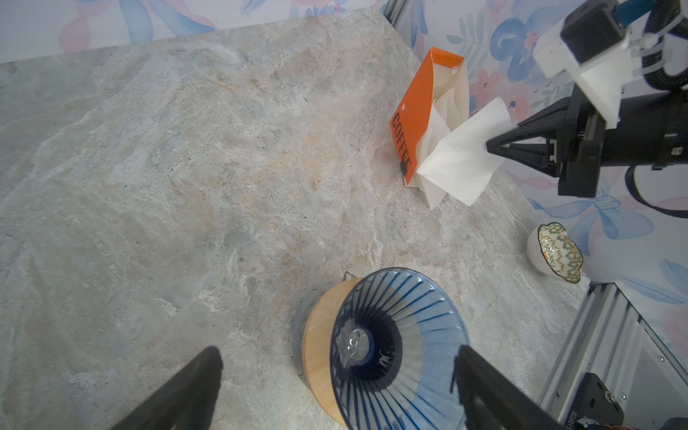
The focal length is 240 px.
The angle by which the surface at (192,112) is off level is 0 deg.
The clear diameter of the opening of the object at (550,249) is 0.089m.
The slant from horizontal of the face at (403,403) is 66 deg.
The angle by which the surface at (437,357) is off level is 70 deg.
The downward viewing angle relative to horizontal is 60 deg.
